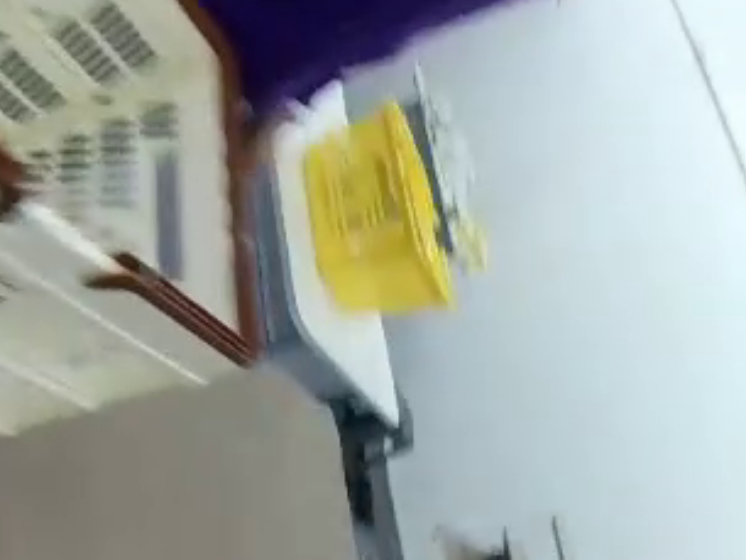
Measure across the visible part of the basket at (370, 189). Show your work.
Real size ≈ 34.6 cm
Opposite edges: (352, 127), (394, 311)
Size in pixels = √((394 − 352)² + (311 − 127)²) = 189 px
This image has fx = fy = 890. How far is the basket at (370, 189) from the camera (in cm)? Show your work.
Depth = focal length × real size / size in pixels = 890 × 34.6 / 189 = 162.9 cm
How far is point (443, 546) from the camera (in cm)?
273.7
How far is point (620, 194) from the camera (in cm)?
448.7
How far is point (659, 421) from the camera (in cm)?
424.5
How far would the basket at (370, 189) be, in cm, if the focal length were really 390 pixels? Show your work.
Depth = focal length × real size / size in pixels = 390 × 34.6 / 189 = 71.4 cm
